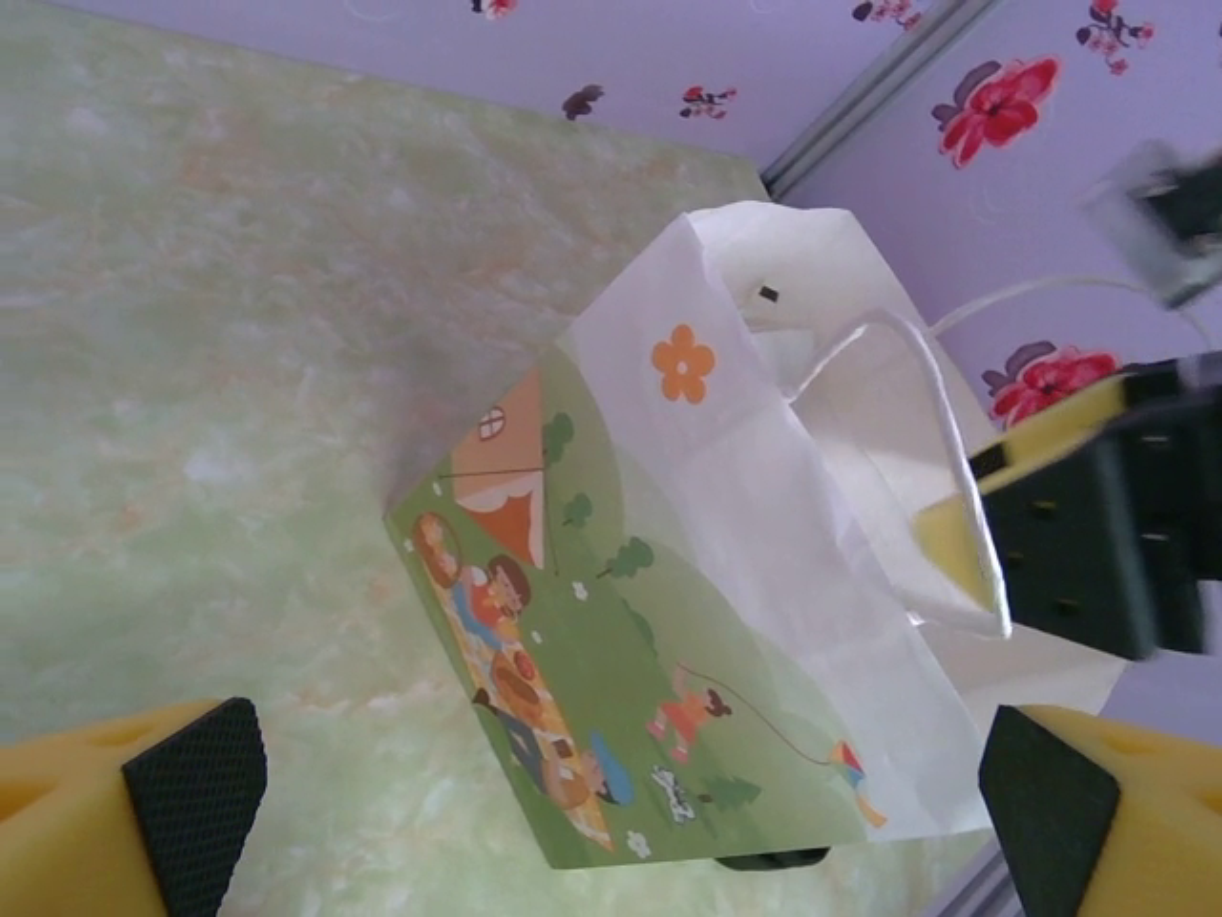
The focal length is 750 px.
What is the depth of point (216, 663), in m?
0.35
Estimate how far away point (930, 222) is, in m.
0.78
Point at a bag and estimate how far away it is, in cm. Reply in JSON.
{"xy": [694, 663], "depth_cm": 27.6}
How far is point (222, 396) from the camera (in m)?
0.40
